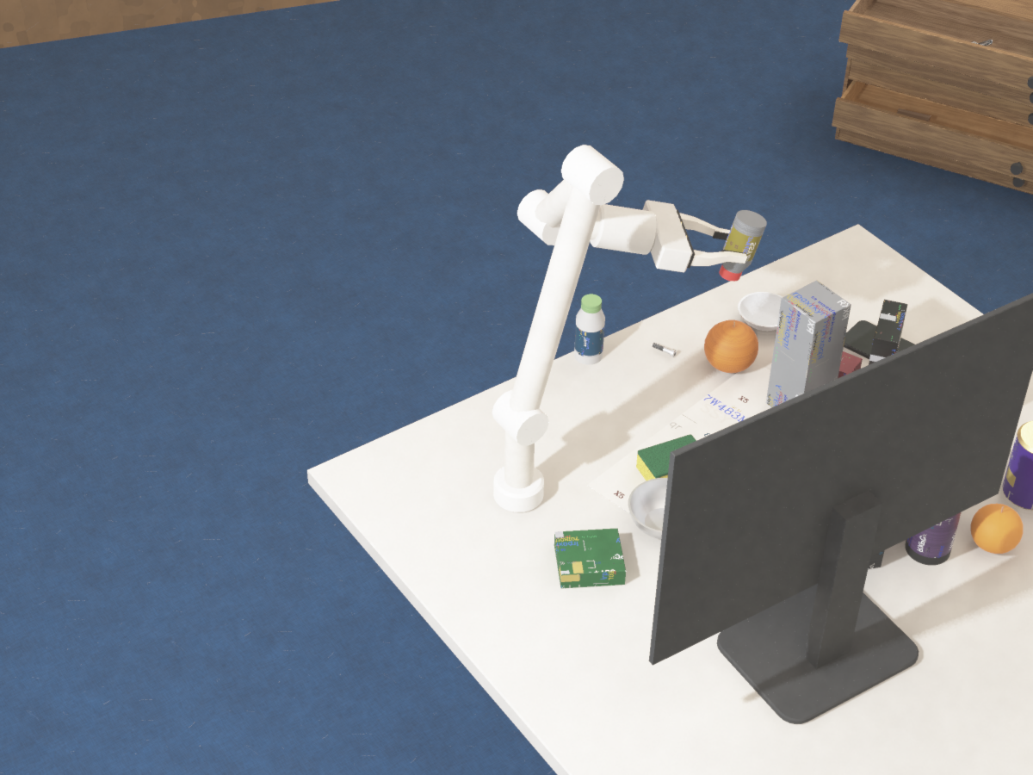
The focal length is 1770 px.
Q1. What depth would a depth sensor at the camera report for the bottle located at (590, 331)?
A1. Approximately 2.64 m

Q2. What depth would a depth sensor at the camera report for the monitor located at (833, 511)?
A2. Approximately 2.08 m

Q3. What depth would a depth sensor at the camera report for the bowl located at (760, 310)?
A3. Approximately 2.78 m

Q4. What depth would a depth sensor at the camera report for the surface at (8, 14)?
A4. Approximately 4.43 m

